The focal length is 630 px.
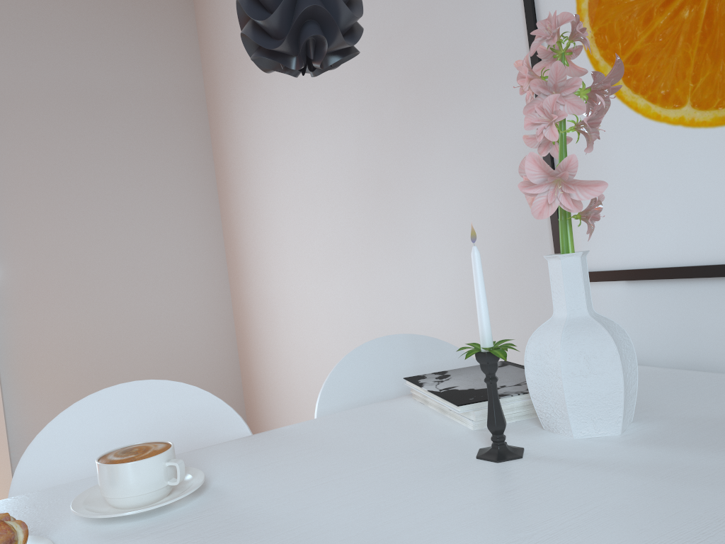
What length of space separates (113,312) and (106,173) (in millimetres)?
687

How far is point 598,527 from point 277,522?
0.32 meters

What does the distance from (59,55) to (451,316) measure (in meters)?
2.40

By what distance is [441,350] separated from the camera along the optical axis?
136 cm

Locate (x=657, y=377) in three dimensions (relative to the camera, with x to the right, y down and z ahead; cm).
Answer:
(54, 19, 109)

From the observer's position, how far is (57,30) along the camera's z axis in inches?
119

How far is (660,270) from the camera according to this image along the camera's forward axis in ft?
3.76

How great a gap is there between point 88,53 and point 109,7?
269 millimetres

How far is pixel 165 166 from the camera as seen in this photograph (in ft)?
10.6

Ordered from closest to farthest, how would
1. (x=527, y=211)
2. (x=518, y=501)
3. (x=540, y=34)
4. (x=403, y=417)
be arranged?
(x=518, y=501), (x=540, y=34), (x=403, y=417), (x=527, y=211)

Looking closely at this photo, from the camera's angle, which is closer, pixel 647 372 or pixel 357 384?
pixel 647 372

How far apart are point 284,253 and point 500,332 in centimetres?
130

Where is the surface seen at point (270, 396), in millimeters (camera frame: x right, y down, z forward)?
(-349, 629, 3005)

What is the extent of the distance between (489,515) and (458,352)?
2.47 feet

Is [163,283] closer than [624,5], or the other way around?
[624,5]

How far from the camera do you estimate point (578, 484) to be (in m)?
0.67

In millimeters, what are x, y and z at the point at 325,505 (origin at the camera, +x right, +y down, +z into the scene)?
(-20, 268, 700)

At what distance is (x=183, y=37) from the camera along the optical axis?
331cm

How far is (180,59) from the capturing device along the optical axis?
329 cm

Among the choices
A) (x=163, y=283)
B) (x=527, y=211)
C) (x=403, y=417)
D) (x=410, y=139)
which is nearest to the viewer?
(x=403, y=417)

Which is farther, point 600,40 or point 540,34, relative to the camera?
point 600,40

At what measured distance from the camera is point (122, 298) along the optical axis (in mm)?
3093

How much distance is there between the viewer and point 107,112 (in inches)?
122
